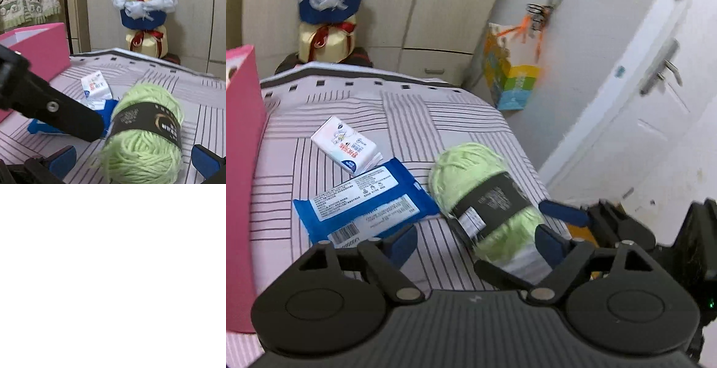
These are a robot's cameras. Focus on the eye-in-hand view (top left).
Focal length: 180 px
how far behind the pink box at (40,56), depth-wise, is pixel (131,45)? No need to be exact.
=> 442 millimetres
Estimate the camera's range to the flower bouquet at (144,14). No need to be exact.
=> 675 millimetres
How far into the scene is pixel (76,170), counting from the camera? No need to be exact.
=> 198 millimetres
